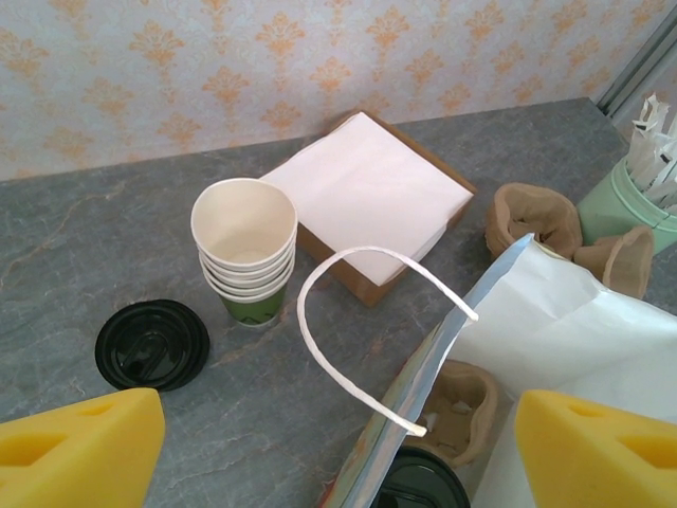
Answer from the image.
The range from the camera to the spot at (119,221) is 0.532 metres.
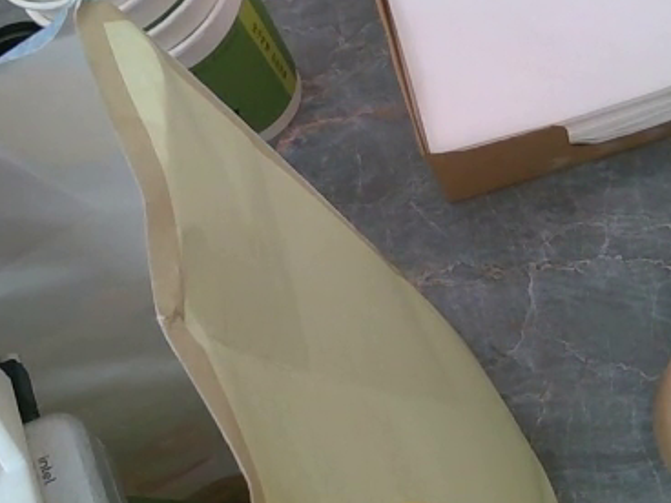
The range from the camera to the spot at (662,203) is 0.325 metres.
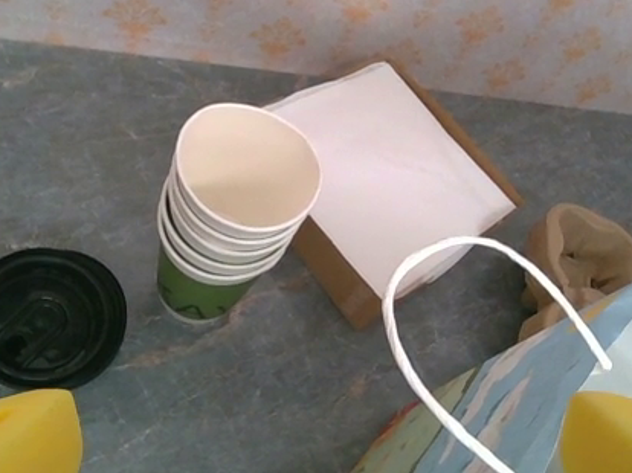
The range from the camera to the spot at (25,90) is 0.521 metres.
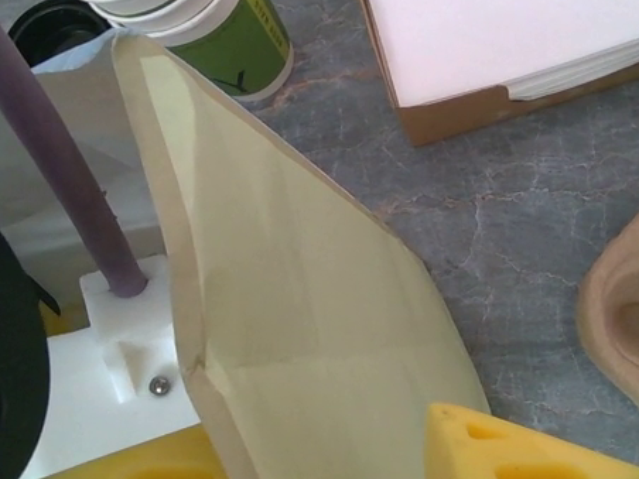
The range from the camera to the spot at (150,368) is 0.138 metres.
